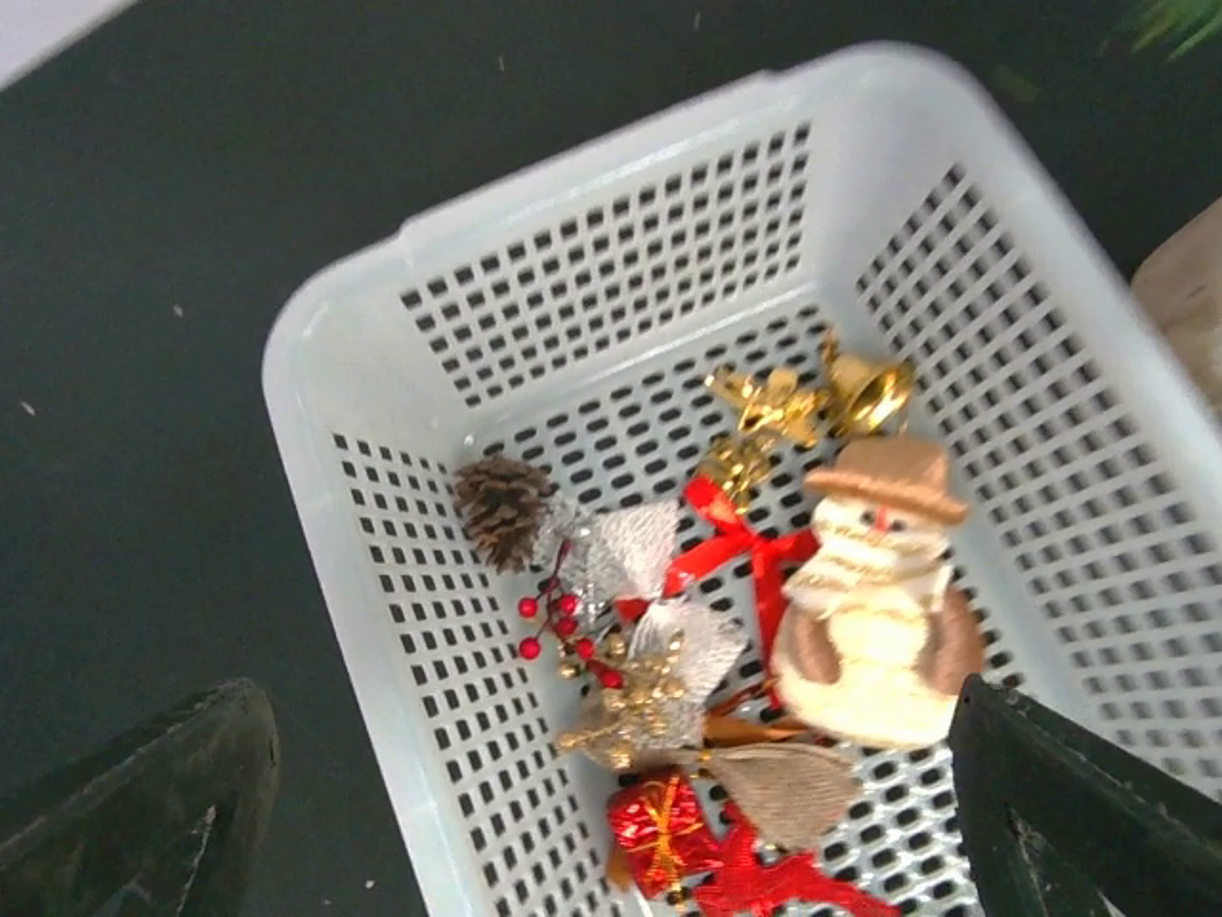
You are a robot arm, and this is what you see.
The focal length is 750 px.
In reality, the red gift at (655, 816) is 3.0 centimeters wide.
The estimated width of the pine cone is 3.6 centimeters.
